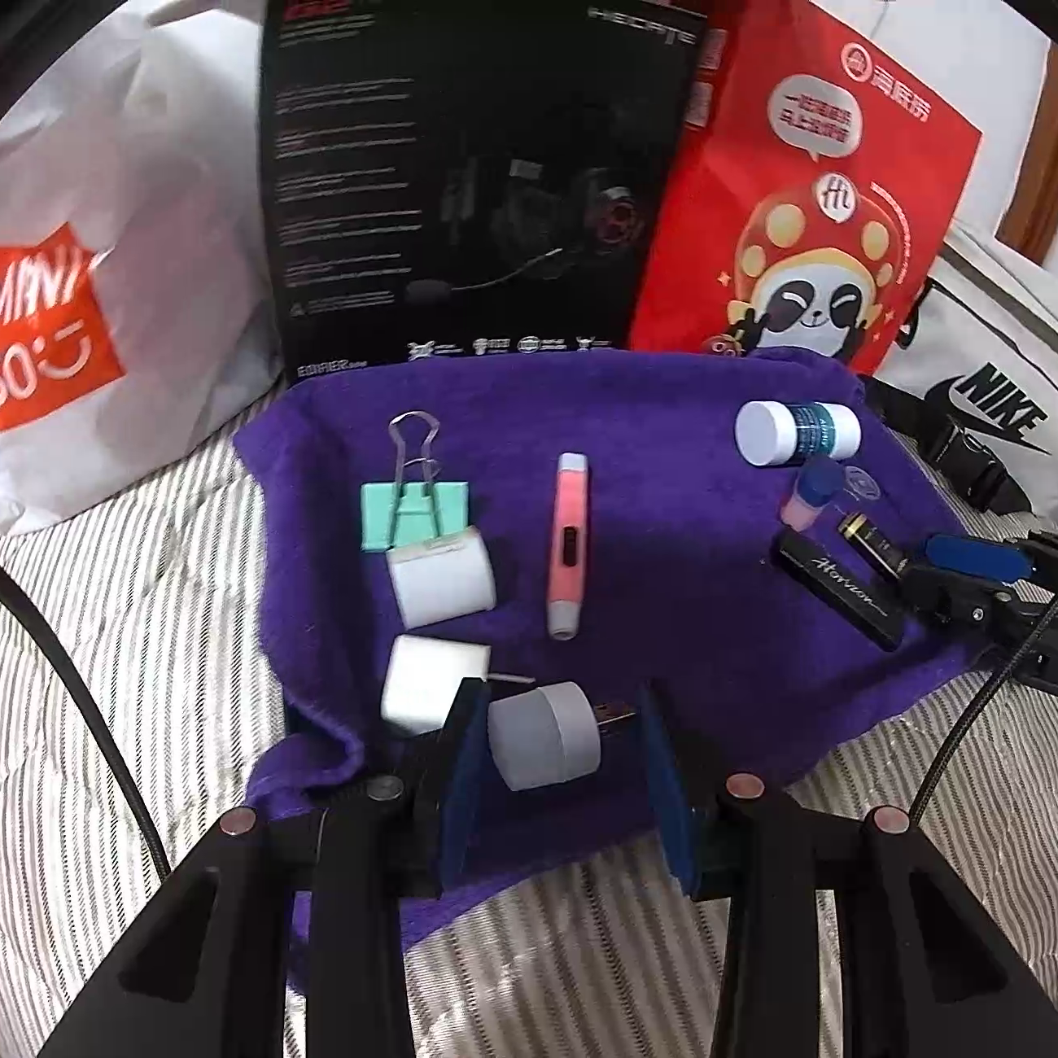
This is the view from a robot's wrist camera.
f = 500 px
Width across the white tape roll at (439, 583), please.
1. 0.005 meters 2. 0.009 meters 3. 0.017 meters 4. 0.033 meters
4.
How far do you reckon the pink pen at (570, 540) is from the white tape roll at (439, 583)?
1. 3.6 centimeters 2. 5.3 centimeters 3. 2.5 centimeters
2.
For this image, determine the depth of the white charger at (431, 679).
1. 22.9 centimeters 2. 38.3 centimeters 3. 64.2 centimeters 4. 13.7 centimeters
4.
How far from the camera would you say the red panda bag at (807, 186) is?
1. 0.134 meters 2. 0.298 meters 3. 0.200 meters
3.
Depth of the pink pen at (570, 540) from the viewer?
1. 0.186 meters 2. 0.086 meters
1.
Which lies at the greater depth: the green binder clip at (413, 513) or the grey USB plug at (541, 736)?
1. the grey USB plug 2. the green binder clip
2.
